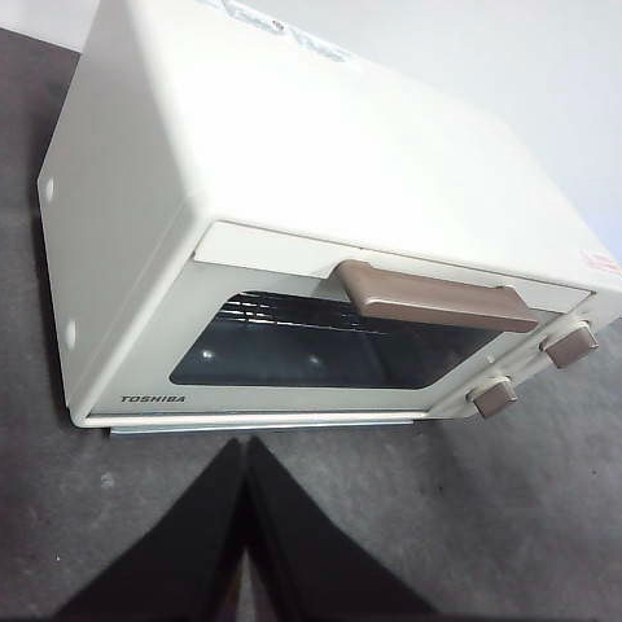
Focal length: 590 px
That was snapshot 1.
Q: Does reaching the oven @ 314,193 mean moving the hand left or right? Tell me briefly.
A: Hmm, right.
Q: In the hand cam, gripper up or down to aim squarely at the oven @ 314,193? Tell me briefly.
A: Go up.
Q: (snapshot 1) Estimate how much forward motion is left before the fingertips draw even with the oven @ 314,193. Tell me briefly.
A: 169 millimeters or so.
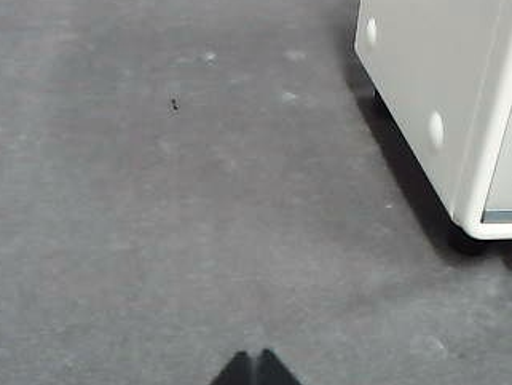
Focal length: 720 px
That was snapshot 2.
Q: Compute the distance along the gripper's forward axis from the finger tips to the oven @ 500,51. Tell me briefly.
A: About 174 millimeters, forward only.
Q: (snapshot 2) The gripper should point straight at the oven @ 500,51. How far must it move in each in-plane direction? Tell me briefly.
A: That's 92 millimeters to the right and 25 millimeters up.
